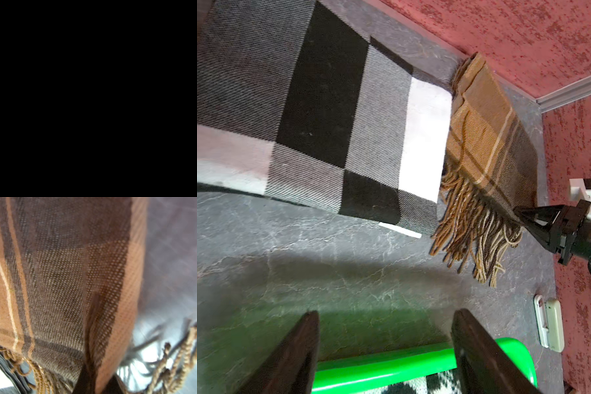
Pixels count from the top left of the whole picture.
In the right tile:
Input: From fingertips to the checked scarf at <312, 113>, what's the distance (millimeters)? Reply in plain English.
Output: The checked scarf at <312, 113> sits 215 mm from the gripper's fingertips.
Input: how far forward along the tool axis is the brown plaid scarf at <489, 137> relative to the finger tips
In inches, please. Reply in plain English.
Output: The approach depth from the fingertips to the brown plaid scarf at <489, 137> is about 13.9 in.
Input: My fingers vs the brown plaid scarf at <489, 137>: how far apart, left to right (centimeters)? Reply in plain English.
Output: The left/right gap between the gripper fingers and the brown plaid scarf at <489, 137> measures 19.4 cm right.
